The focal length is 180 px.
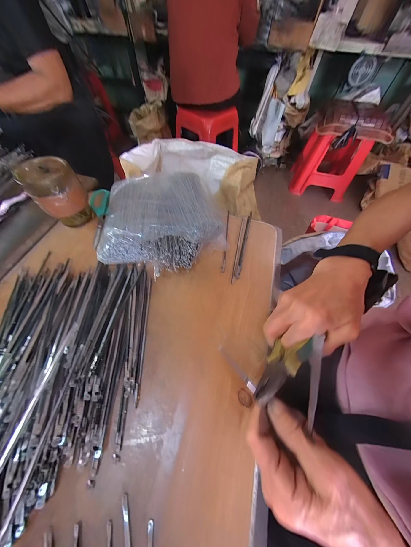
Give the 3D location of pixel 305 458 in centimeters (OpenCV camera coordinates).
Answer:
(8.2, 15.2, 14.6)

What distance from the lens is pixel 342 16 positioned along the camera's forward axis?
3.367 feet

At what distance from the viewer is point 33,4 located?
453 mm

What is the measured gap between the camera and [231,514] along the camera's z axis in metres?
0.188

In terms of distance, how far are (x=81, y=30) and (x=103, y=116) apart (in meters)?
0.514

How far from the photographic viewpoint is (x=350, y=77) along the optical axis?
128.1 centimetres

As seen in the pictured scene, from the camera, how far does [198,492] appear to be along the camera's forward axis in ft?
0.636

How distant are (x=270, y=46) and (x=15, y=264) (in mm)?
1705

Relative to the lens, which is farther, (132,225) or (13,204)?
(13,204)

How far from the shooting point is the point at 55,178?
0.300 metres

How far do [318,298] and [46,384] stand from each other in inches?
13.18

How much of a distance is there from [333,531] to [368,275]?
0.229 meters

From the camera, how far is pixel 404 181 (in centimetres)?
121.7

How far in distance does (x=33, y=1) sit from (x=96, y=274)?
0.748 metres

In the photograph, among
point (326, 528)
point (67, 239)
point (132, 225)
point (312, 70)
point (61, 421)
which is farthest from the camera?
point (312, 70)

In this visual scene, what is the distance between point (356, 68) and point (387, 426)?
2.064 metres

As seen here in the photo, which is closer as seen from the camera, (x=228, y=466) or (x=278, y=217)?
(x=228, y=466)

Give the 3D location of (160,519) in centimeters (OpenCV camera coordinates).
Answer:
(-4.6, 25.3, 18.2)

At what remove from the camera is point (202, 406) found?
231 millimetres

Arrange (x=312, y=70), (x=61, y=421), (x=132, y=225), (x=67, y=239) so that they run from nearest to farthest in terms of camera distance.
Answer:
(x=61, y=421), (x=132, y=225), (x=67, y=239), (x=312, y=70)

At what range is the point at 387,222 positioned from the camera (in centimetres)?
24.7

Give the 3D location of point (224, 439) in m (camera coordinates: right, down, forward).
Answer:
(0.022, 0.201, 0.214)

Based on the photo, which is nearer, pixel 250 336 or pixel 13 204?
pixel 250 336
